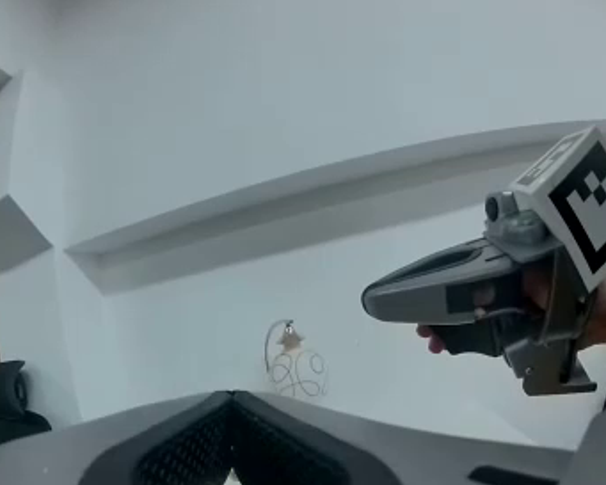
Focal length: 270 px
Prompt: From the camera's viewpoint, is the spot at pixel x=191, y=180 closer in than the spot at pixel x=105, y=453? (Y/N)
Response: N.

Prompt: In this picture, how far from the camera is the spot at pixel x=345, y=98? A rough figure will do.
Response: 652 mm.

Prompt: Tell me the distance from the viewpoint to the spot at pixel x=278, y=146. A rough figure will do.
Response: Its depth is about 629 mm.

Prompt: What's the distance from my viewpoint to the spot at pixel x=267, y=373? A rough figure will do.
Response: That's 691 mm.

